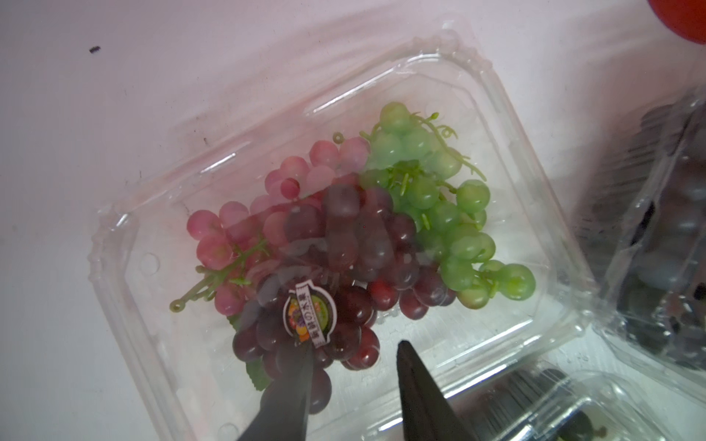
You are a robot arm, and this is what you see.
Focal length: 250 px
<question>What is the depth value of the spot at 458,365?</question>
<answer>18.4 cm</answer>
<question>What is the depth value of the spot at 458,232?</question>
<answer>14.2 cm</answer>
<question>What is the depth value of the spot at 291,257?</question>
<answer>13.1 cm</answer>
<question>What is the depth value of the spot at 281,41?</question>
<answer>19.2 cm</answer>
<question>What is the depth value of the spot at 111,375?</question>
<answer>19.1 cm</answer>
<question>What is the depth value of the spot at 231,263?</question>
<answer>14.4 cm</answer>
